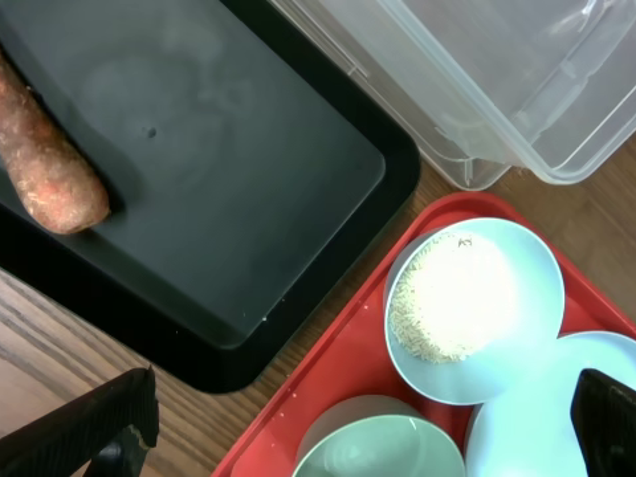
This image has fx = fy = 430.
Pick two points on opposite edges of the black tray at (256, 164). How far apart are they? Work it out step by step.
Actual size ≈ 21.1 cm
Edge pixels: (13, 59), (348, 268)
Apparent size = √((348 − 13)² + (268 − 59)²) = 395 px
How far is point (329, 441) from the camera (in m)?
0.30
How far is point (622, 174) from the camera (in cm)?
32.4
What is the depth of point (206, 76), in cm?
24.6
